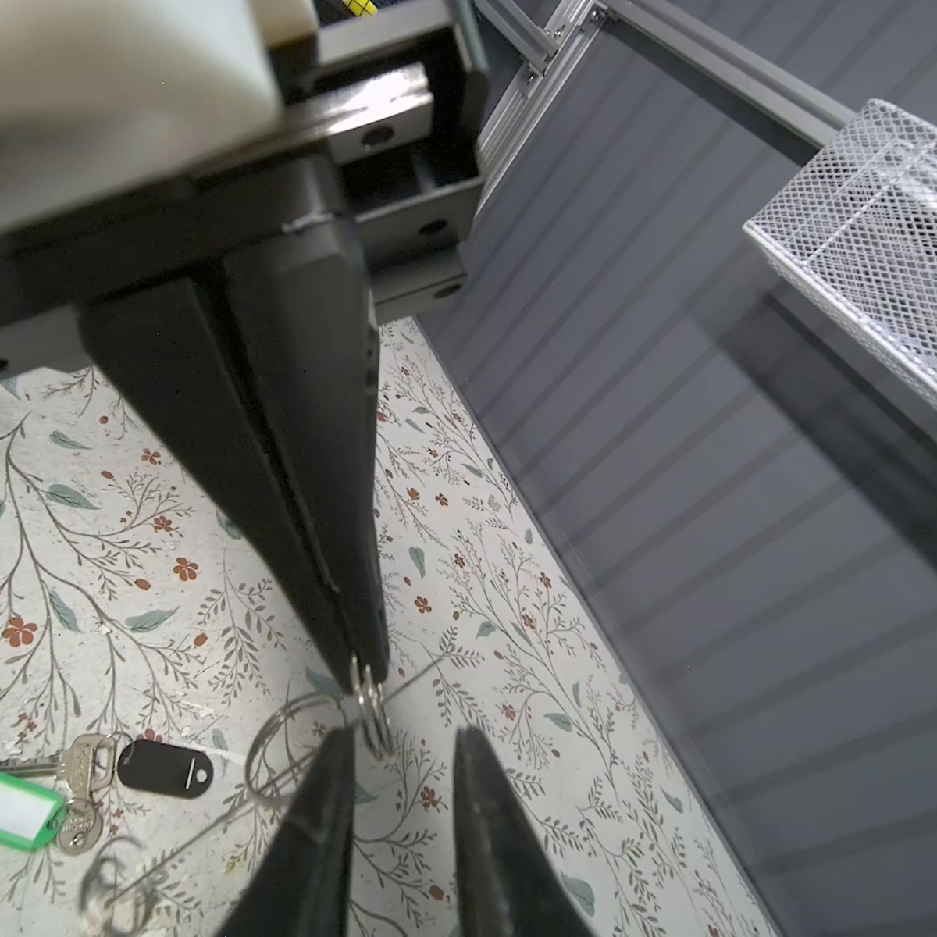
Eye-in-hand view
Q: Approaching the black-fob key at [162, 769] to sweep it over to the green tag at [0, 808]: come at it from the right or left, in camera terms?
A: right
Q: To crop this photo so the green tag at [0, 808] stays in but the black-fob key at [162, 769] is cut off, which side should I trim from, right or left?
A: right
